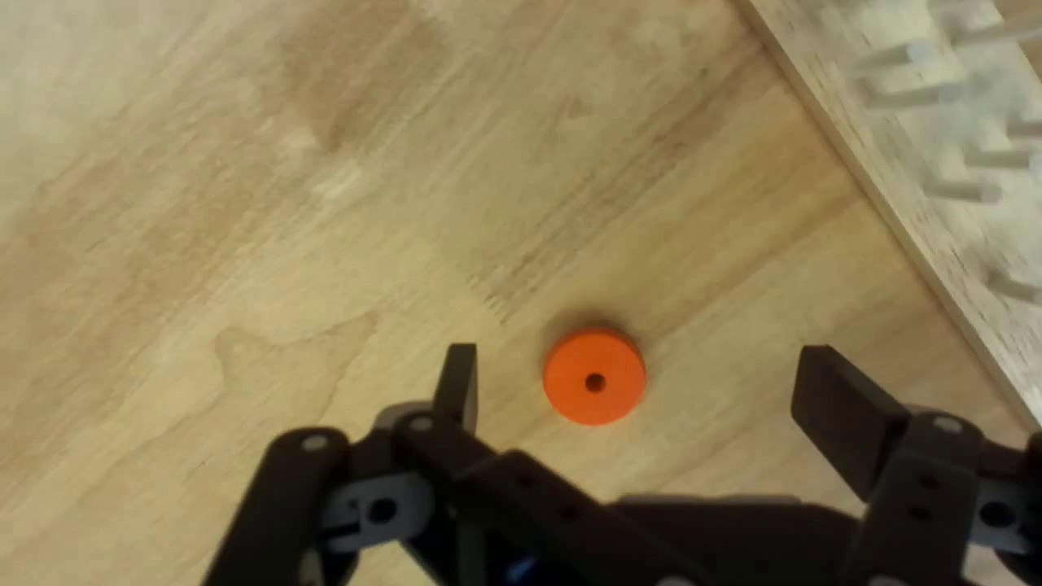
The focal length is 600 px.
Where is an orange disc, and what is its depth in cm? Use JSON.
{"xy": [595, 375], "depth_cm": 21.6}
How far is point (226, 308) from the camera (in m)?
0.225
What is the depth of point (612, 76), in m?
0.197
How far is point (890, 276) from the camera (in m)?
0.208
